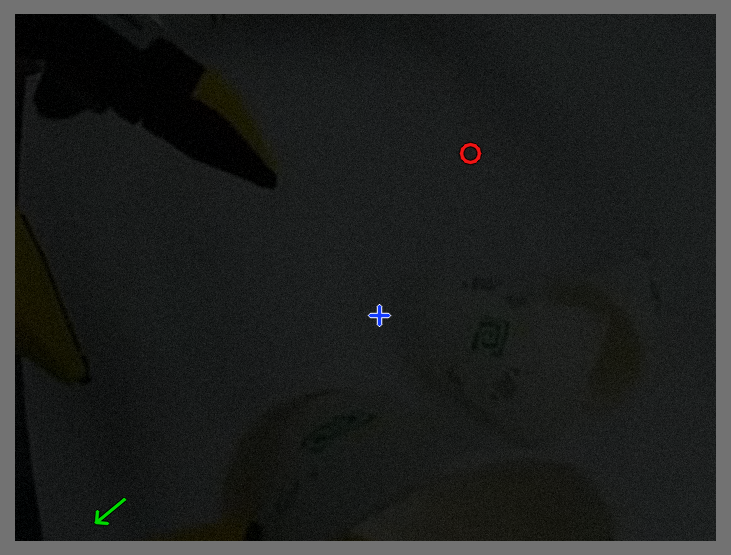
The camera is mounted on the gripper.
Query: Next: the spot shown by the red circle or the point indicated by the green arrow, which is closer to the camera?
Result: The point indicated by the green arrow
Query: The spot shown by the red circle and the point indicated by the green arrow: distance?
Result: 33.9 centimetres
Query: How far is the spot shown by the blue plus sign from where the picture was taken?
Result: 29.8 centimetres
